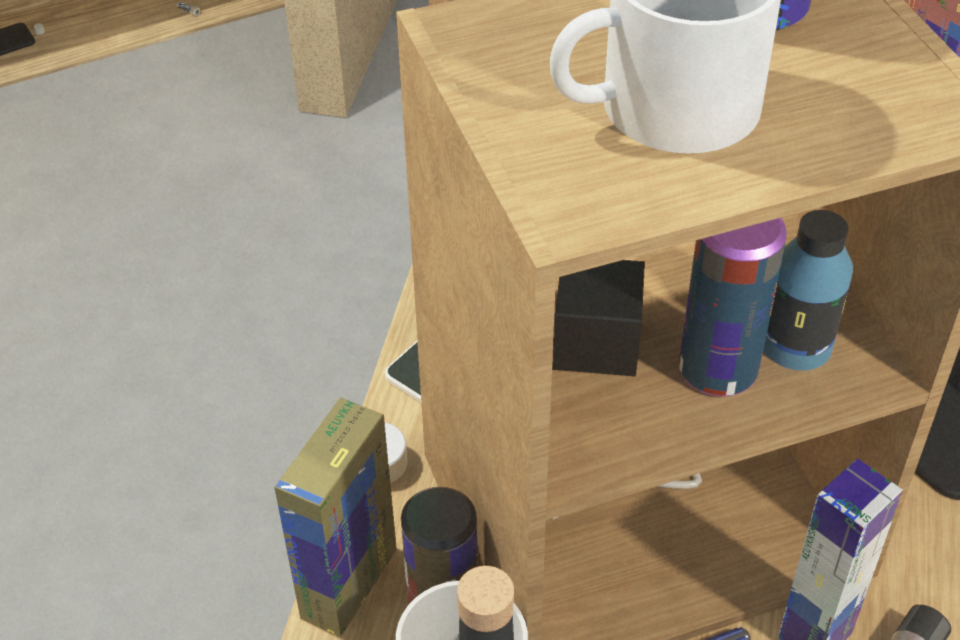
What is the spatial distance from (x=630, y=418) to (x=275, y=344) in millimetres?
1310

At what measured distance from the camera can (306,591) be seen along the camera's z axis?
1.047m

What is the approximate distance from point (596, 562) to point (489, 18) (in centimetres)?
45.2

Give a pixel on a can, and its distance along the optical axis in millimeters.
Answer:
(438, 538), 974 millimeters

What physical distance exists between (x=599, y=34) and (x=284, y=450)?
128.5 centimetres

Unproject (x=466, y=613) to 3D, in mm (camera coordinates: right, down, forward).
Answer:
(-7, 155, 749)

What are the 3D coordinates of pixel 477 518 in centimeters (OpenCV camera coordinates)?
(-0.2, 14.5, 103.9)

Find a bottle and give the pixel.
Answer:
[810,293]

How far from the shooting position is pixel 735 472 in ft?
3.811

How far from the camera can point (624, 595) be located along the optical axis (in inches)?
42.68

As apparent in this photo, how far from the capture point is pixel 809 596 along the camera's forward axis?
3.304 feet

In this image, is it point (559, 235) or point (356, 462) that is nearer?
point (559, 235)

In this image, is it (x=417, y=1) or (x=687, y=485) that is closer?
(x=687, y=485)

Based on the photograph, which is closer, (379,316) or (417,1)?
(379,316)

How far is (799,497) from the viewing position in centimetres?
114.4

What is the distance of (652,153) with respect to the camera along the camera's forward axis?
0.774 m

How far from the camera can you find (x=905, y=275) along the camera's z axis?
92.8cm

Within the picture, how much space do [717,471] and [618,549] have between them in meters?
0.114

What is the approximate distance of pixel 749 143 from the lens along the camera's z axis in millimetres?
779
